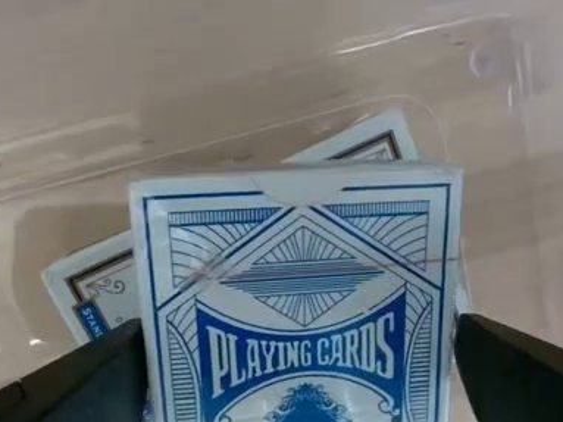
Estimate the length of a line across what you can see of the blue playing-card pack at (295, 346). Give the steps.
True size ≈ 6.1 cm
Opposite edges: (147, 346), (447, 346)
Size in pixels = 447 - 147 = 300 px
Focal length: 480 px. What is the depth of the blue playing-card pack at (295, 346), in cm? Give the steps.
Depth = focal length × true size / size in pixels = 480 × 6.1 / 300 = 9.8 cm
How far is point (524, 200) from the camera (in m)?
0.141
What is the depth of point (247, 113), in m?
0.124
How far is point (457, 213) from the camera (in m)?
0.093
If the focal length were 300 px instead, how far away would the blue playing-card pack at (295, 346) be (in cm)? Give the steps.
Depth = focal length × true size / size in pixels = 300 × 6.1 / 300 = 6.1 cm
